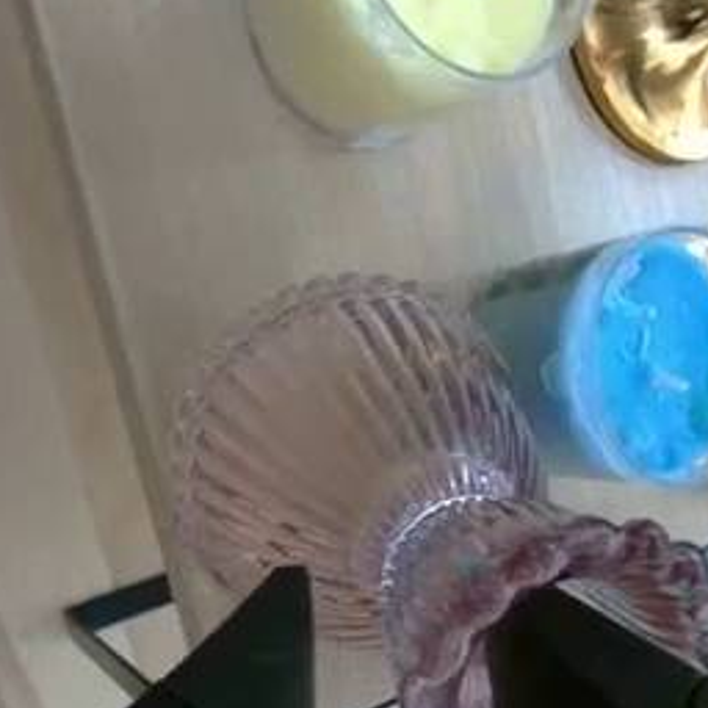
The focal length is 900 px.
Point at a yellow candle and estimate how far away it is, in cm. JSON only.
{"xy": [388, 42], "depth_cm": 15.0}
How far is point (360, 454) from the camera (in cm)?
13.5
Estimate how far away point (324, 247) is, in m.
0.184
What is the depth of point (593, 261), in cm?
17.3
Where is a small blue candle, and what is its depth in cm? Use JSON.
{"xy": [618, 327], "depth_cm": 17.6}
